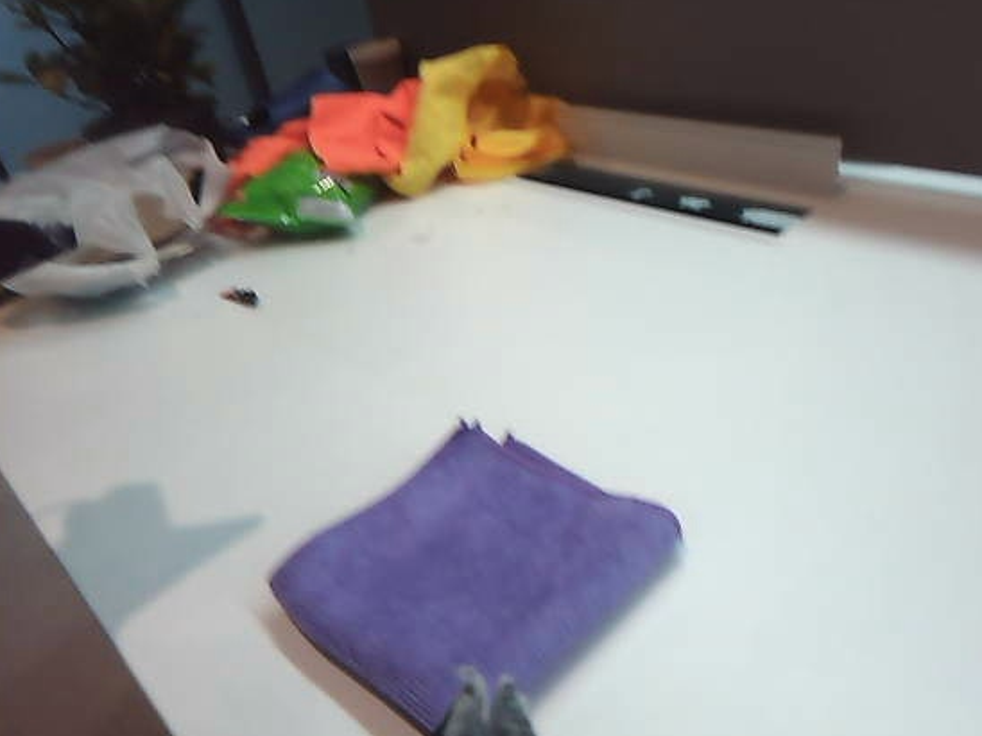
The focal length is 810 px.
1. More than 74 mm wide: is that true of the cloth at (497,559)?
Yes.
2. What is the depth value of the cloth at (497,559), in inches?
16.1 in, roughly.
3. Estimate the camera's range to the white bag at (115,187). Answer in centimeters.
About 76.0 cm.
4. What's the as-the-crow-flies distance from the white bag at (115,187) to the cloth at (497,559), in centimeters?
Around 58.5 cm.
